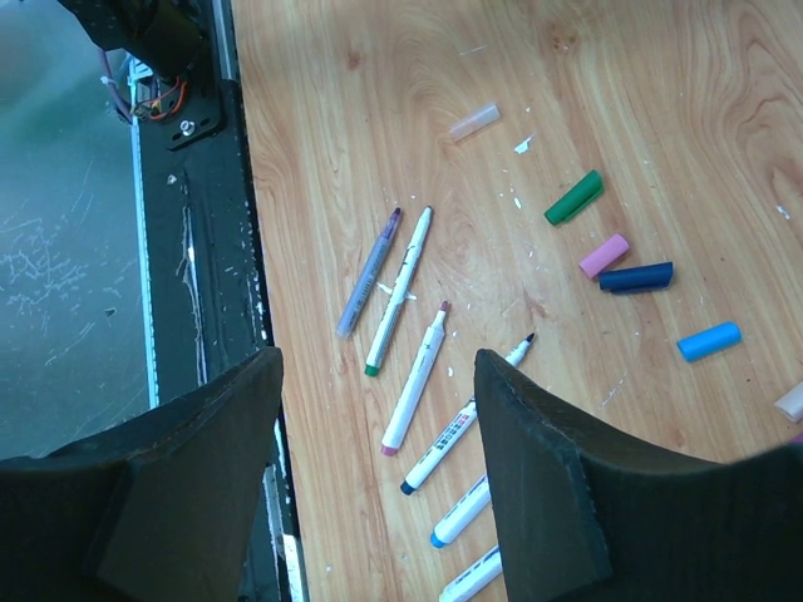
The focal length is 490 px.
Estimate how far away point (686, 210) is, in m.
0.298
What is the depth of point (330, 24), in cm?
43.4
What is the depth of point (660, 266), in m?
0.288
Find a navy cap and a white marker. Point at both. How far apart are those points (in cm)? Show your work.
Navy cap: pixel (643, 279), depth ≈ 29.1 cm
White marker: pixel (428, 351), depth ≈ 33.4 cm
Difference across the image ≈ 13.5 cm
Depth difference = 33.4 - 29.1 = 4.3 cm
Total distance = sqrt(difference across the image^2 + depth difference^2) = sqrt(13.5^2 + 4.3^2) = 14.2 cm
